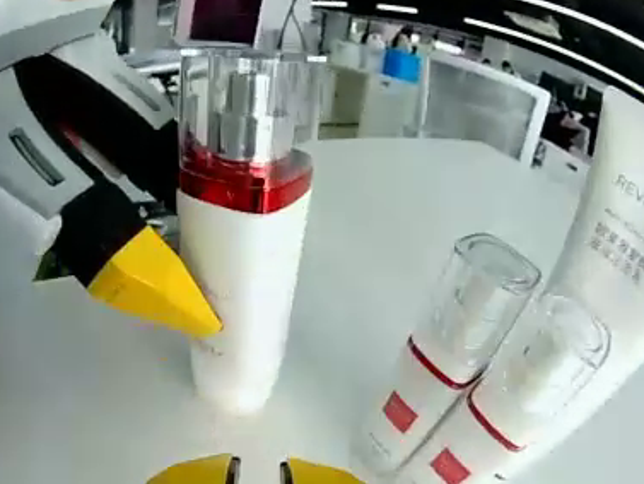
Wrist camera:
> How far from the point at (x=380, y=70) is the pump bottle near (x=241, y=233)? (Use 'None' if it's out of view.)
About 125.8 inches.
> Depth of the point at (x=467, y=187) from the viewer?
About 22.4 inches.
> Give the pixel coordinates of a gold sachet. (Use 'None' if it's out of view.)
None
